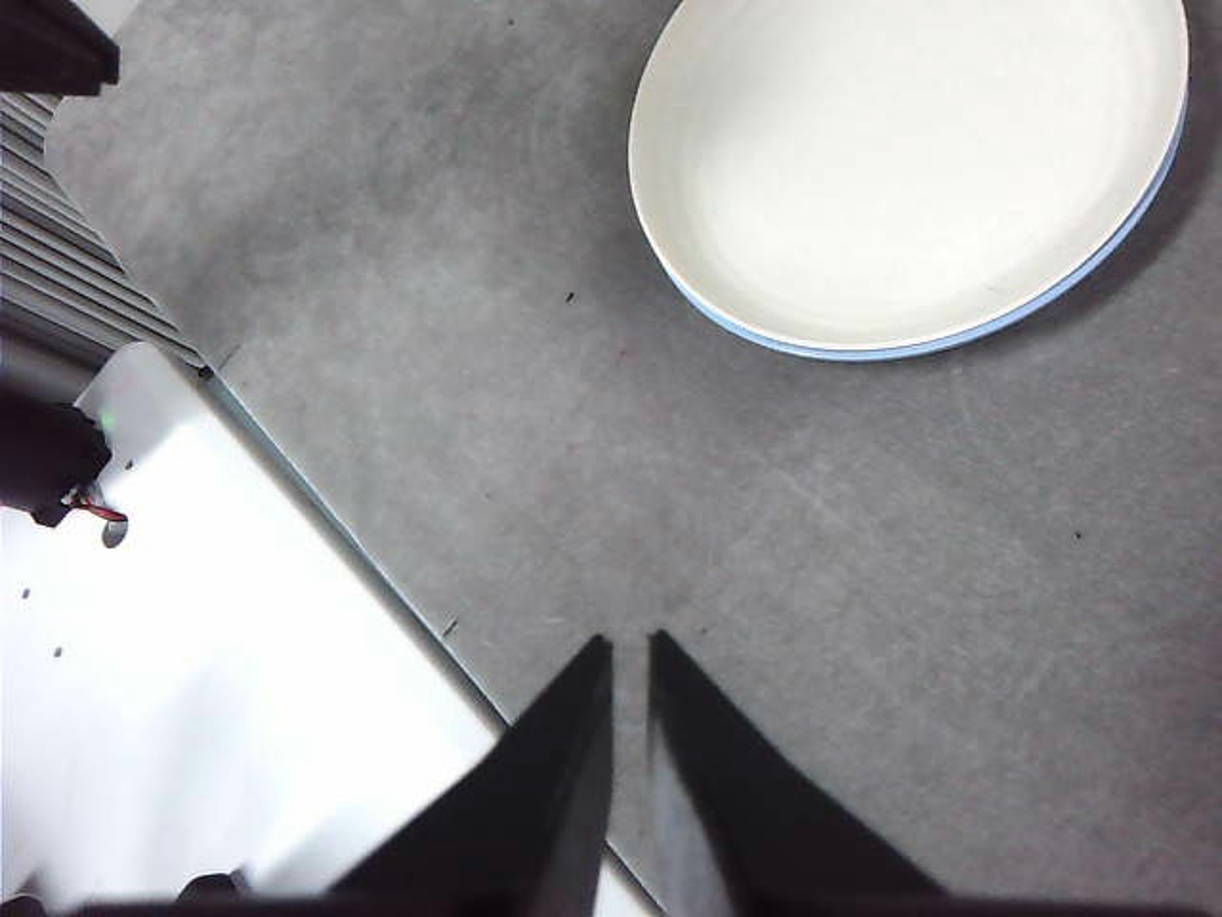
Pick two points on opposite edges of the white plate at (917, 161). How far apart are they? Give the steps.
True size ~ 19.2 cm
Edges: (631, 181), (1161, 181)
Size in the image = 1161 - 631 = 530 px
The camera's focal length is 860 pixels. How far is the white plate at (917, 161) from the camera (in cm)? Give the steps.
Depth = focal length * true size / size in the image = 860 * 19.2 / 530 = 31.2 cm
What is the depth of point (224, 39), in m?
0.571
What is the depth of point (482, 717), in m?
0.346
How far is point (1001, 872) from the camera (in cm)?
26.4
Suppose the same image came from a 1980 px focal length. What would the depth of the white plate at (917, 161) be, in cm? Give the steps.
Depth = focal length * true size / size in the image = 1980 * 19.2 / 530 = 71.7 cm
